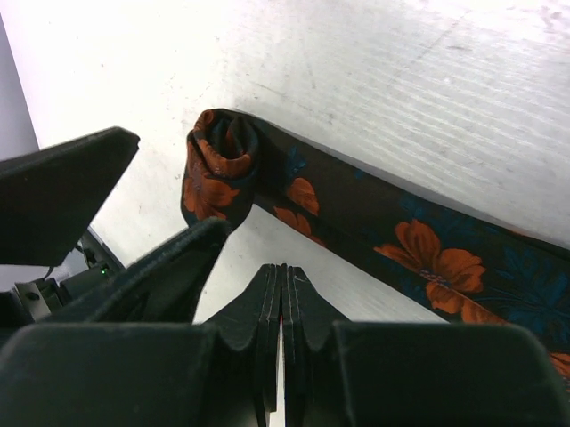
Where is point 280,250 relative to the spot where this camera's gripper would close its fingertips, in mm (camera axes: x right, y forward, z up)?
(2, 72, -5)

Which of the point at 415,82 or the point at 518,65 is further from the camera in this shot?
the point at 415,82

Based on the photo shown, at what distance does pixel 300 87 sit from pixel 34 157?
0.118m

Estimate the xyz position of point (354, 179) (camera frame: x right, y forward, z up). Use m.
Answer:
(0.030, 0.149, 0.014)

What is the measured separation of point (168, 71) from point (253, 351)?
0.238 m

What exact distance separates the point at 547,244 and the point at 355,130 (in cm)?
8.2

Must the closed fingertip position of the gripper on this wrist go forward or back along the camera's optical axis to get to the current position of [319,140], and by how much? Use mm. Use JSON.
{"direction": "forward", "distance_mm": 20}

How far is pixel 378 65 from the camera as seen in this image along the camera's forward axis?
5.37 inches

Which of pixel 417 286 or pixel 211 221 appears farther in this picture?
pixel 417 286

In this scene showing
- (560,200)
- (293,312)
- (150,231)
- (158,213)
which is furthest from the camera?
(150,231)

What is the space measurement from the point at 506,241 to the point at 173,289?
0.371ft

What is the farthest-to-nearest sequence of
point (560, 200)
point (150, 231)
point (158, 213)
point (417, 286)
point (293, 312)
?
point (150, 231) → point (158, 213) → point (417, 286) → point (560, 200) → point (293, 312)

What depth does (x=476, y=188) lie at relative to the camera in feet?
0.417

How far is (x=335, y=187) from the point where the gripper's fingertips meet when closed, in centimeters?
4.0

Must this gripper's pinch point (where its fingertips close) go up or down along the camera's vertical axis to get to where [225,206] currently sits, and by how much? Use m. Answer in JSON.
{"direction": "up", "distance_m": 0.021}

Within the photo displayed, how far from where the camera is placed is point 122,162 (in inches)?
6.47

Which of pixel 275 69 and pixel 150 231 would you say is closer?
pixel 275 69

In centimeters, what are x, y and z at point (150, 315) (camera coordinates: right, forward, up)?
(-4.3, 11.4, -3.4)

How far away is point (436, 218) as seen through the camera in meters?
0.128

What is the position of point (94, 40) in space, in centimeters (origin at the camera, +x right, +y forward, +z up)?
(-16.1, 29.6, 14.7)

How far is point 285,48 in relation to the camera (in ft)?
0.538

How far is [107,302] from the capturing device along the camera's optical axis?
9.5cm

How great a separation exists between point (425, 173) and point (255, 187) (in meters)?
0.081

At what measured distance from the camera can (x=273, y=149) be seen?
177 mm

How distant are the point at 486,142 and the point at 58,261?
0.635 feet

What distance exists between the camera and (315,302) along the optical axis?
0.096 metres

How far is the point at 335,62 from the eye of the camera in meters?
0.149
